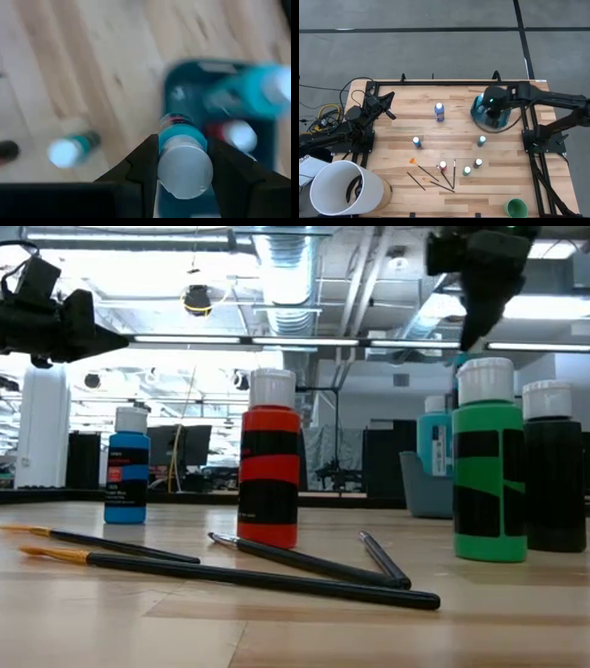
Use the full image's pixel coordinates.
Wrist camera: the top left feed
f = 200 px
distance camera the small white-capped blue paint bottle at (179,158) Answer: It's about 87 millimeters away.
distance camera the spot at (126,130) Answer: It's about 302 millimeters away.
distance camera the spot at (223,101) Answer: It's about 227 millimeters away.
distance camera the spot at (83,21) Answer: It's about 307 millimeters away.
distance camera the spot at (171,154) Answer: It's about 87 millimeters away.
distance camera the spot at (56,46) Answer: It's about 305 millimeters away.
